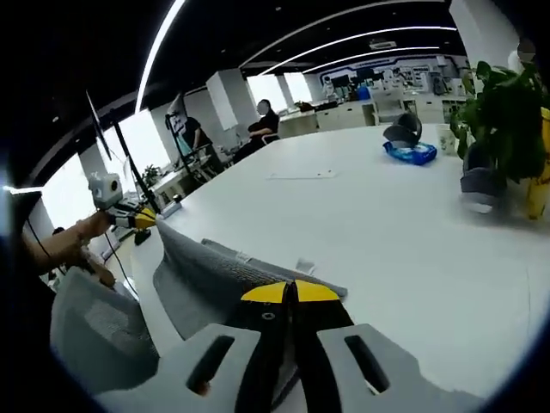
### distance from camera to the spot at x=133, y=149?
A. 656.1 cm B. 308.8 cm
B

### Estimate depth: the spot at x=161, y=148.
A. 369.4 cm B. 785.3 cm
A

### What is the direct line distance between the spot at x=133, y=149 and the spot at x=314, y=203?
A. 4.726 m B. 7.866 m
A

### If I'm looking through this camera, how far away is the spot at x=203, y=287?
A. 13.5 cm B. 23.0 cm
B

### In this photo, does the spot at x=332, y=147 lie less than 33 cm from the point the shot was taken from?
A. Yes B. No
B

